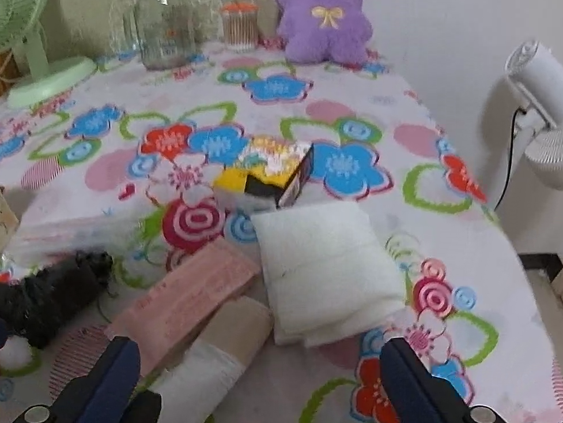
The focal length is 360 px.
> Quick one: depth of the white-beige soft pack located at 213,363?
16.8 cm
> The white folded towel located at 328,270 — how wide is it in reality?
7.2 cm
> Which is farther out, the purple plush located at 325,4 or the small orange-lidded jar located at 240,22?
the small orange-lidded jar
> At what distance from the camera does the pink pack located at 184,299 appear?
19.4 cm
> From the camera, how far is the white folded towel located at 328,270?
18.4 cm
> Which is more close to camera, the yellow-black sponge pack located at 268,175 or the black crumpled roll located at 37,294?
the black crumpled roll
